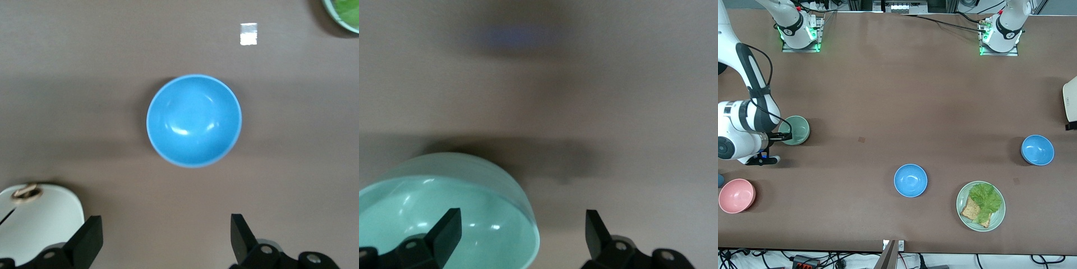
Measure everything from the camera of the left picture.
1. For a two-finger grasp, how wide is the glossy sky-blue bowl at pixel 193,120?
136 mm.
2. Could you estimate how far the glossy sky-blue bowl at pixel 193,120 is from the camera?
350 mm.
